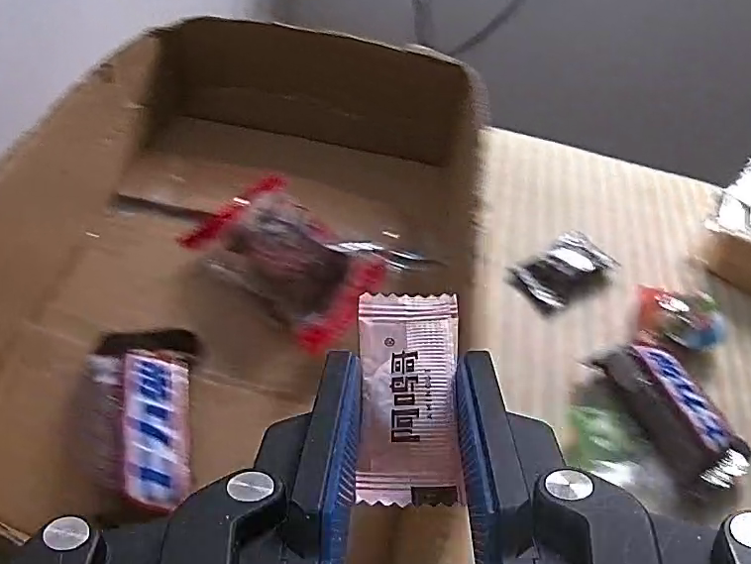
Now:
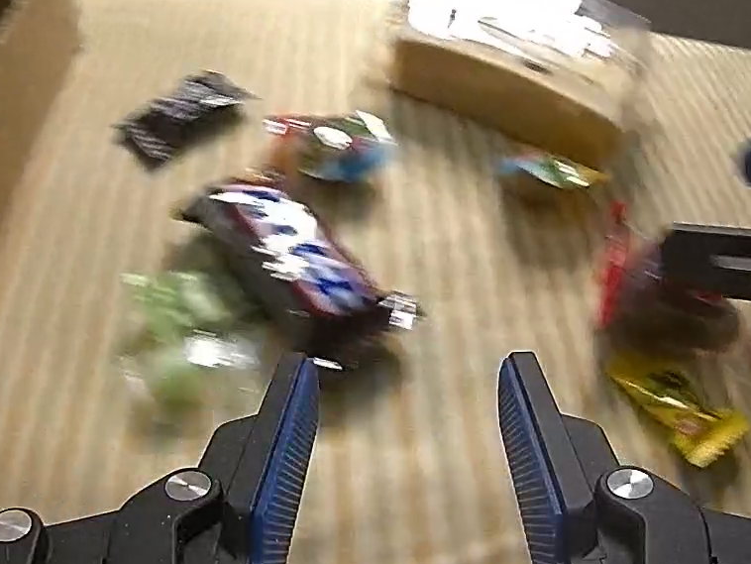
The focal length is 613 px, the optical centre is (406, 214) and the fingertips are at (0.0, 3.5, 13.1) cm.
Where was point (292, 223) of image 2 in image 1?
[685, 381]
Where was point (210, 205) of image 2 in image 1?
[626, 359]
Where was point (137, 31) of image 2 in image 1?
[498, 176]
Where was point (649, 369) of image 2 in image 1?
out of view
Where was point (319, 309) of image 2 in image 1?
[709, 449]
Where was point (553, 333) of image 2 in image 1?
out of view
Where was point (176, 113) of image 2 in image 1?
[566, 269]
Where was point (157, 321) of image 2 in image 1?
[583, 445]
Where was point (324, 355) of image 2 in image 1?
[697, 482]
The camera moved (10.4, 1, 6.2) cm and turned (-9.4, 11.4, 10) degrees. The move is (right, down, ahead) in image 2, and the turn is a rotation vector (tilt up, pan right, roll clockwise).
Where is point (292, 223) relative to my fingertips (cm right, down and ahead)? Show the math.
In image 1: (685, 381)
Lens distortion: too large to triangulate
Depth by eye ≈ 18.0 cm
Right of the camera = (x − centre x) × depth ÷ focal length = (292 − 406) × 18.0 ÷ 613 = -3.3 cm
Down from the camera = (y − centre y) × depth ÷ focal length = (223 − 214) × 18.0 ÷ 613 = 0.3 cm
From the fingertips = (right, down, depth) − fingertips = (-3.3, 0.3, 18.0) − (0.0, 3.5, 13.1) = (-3.3, -3.2, 4.9) cm
Between the fingers? no
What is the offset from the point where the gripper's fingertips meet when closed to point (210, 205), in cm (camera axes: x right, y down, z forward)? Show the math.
In image 1: (626, 359)
Lens distortion: too large to triangulate
Depth by eye ≈ 17.9 cm
Right of the camera ≈ -5.9 cm
Down from the camera ≈ -0.3 cm
From the fingertips = (right, down, depth) − fingertips = (-5.9, -0.3, 17.9) − (0.0, 3.5, 13.1) = (-5.9, -3.8, 4.8) cm
Between the fingers? no
